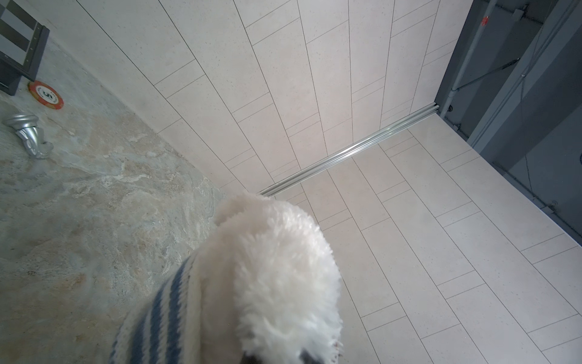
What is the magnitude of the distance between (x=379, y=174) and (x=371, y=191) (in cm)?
8.0

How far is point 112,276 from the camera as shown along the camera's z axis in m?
0.29

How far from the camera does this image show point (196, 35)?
453 mm

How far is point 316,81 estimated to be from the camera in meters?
0.63

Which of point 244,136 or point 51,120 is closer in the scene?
point 51,120

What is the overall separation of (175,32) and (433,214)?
2.955ft

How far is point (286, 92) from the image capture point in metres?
0.62

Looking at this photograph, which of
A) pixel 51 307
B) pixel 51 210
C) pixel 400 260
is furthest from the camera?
pixel 400 260

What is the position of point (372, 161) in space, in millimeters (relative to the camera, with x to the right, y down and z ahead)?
(389, -128, 867)

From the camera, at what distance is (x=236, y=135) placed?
68.0 centimetres

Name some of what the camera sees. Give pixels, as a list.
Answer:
- fur [276, 284]

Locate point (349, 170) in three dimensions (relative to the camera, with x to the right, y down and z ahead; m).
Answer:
(0.298, -0.095, 0.882)

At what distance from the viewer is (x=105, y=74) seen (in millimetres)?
446

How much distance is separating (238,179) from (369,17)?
636 millimetres

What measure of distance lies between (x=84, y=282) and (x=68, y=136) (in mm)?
216

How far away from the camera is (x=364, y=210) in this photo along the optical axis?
2.597 ft

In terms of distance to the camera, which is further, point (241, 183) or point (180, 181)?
point (241, 183)

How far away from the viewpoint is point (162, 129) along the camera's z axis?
580 millimetres
